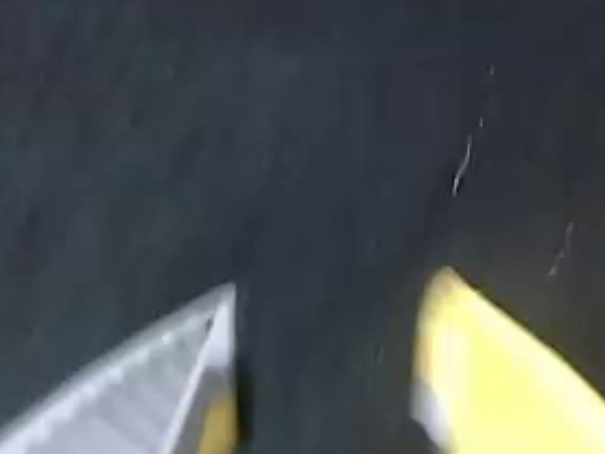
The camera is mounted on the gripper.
I'm wondering how far the spot at [330, 160] is from the spot at [394, 16]. Use cm. Digits only. 3.9
Is the spot at [330, 160] more than 10 cm from where the picture was taken? (Y/N) Y
Report the depth value at the spot at [431, 247]. Use cm. Digits only. 19.3
If I'm looking through this camera, how far away is the spot at [108, 175]? Use cm. Digits only. 20.5
How far away does the spot at [536, 147] sit from the point where this was shot? Use cm. Digits only. 19.9
